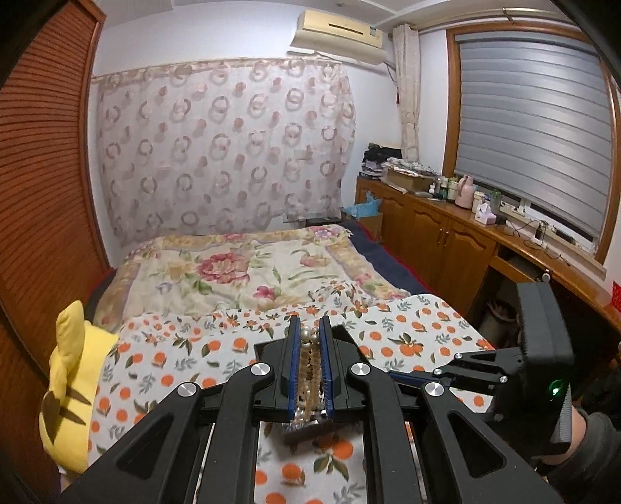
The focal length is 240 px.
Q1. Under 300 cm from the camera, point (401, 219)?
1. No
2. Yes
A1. 2. Yes

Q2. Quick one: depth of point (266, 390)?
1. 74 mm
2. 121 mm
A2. 1. 74 mm

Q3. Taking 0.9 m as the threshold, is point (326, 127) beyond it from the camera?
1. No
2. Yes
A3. 2. Yes

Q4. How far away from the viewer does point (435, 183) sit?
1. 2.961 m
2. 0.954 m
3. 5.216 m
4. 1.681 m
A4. 4. 1.681 m

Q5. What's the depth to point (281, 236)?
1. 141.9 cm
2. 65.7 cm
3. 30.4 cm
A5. 1. 141.9 cm

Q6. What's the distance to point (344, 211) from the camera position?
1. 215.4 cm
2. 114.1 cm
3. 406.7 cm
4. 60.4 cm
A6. 1. 215.4 cm

